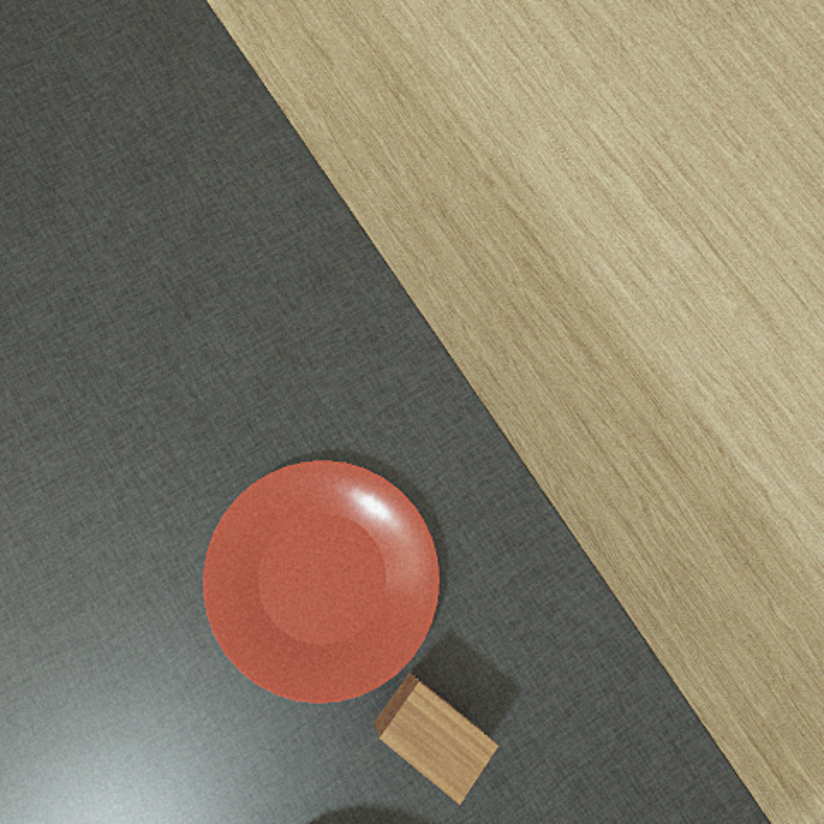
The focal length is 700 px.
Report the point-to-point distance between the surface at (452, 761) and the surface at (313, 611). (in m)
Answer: 0.116
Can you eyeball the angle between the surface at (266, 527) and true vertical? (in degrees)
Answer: 62
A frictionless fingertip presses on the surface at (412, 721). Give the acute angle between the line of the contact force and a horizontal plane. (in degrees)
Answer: 90
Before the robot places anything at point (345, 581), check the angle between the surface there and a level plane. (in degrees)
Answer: 0
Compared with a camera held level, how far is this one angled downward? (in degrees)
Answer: 74
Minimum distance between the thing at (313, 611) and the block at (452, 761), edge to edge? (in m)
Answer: 0.007
